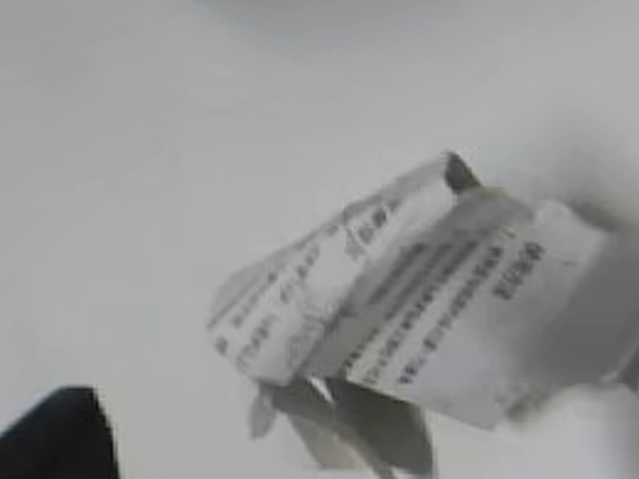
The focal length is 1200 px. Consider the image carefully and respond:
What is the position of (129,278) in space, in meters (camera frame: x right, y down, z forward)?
(-0.037, 0.008, 0.241)

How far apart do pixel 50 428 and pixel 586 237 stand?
3.37 inches

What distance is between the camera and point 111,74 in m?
0.248

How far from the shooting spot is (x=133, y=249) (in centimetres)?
24.1

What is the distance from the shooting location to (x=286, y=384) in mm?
193

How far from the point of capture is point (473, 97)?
0.210m

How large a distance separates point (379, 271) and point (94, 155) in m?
0.096

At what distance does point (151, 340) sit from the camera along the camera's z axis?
237mm

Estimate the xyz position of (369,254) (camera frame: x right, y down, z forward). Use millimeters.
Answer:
(7, 2, 169)

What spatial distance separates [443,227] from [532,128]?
4.8 centimetres

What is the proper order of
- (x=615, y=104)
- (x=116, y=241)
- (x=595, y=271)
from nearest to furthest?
(x=595, y=271) → (x=615, y=104) → (x=116, y=241)

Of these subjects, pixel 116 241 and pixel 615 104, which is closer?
pixel 615 104

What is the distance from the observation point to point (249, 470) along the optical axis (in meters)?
0.224

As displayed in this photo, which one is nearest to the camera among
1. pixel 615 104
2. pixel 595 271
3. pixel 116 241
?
pixel 595 271

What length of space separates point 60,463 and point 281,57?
13.5 cm

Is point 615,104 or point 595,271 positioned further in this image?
point 615,104

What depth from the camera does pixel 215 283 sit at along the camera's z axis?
0.232m

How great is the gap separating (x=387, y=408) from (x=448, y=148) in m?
0.047

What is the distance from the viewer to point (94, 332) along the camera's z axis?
244mm

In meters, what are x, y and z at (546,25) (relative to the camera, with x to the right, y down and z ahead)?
(0.039, -0.037, 0.205)

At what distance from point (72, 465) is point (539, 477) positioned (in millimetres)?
107

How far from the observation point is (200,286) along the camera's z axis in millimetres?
233
